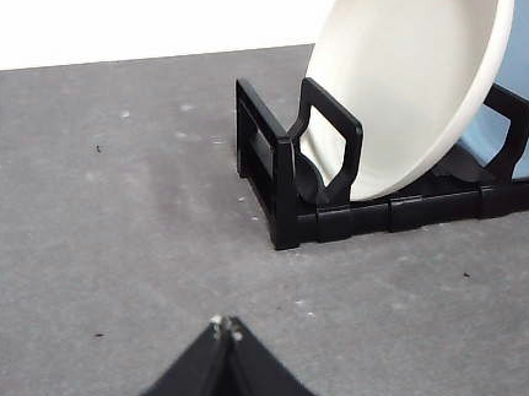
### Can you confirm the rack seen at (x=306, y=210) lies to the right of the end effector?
Yes.

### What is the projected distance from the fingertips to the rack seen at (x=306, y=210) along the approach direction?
9.8 in.

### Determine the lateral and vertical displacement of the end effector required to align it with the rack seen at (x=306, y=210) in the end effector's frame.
Right 2.1 in / down 2.0 in.

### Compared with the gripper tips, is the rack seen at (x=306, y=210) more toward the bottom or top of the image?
Top.

